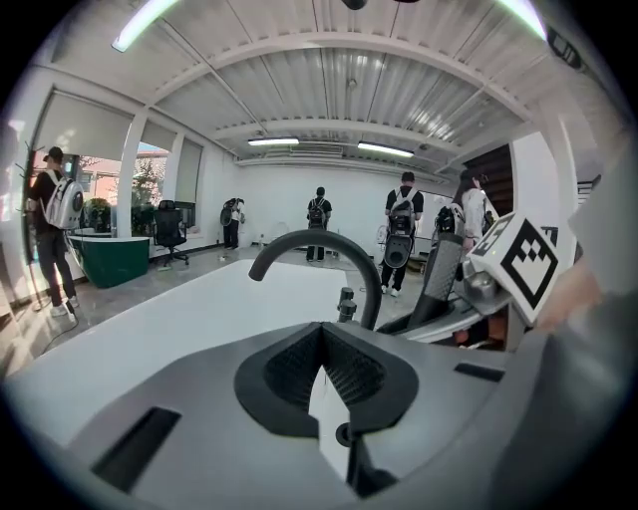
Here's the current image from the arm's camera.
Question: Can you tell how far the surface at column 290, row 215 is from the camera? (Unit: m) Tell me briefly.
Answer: Estimated at 4.27 m.

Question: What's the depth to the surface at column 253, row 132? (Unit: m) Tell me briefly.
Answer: About 2.72 m from the camera.

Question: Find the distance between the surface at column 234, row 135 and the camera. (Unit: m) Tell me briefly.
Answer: 2.57 m.

